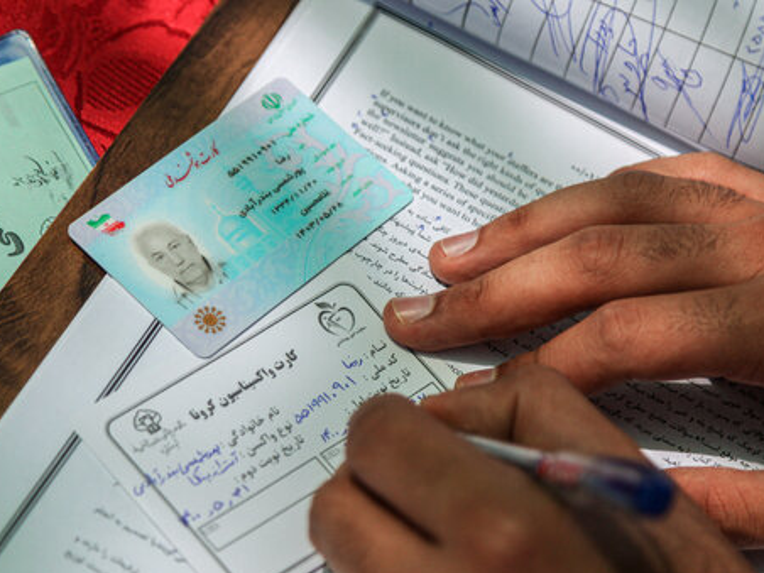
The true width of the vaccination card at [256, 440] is 3.8 inches.
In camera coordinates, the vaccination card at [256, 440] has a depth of 14.2 inches.
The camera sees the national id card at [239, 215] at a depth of 15.7 inches.
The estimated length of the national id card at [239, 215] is 3.8 inches.
